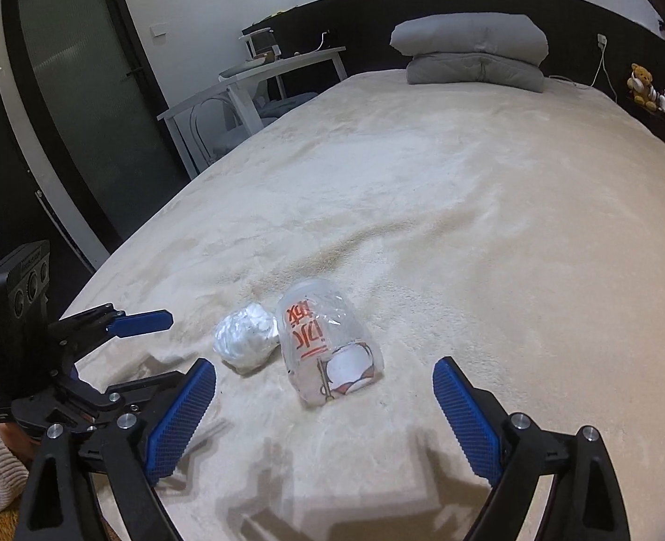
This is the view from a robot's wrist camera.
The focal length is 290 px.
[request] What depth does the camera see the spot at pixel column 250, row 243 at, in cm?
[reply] 35.6 cm, roughly.
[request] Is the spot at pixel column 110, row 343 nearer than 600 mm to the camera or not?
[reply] Yes.
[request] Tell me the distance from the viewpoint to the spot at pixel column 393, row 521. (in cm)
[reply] It's roughly 12.2 cm from the lens.
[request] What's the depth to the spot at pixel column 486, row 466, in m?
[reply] Close to 0.061 m.
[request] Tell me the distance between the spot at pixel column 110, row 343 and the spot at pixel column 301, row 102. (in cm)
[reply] 158.0 cm
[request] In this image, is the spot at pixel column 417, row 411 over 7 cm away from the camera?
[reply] Yes.
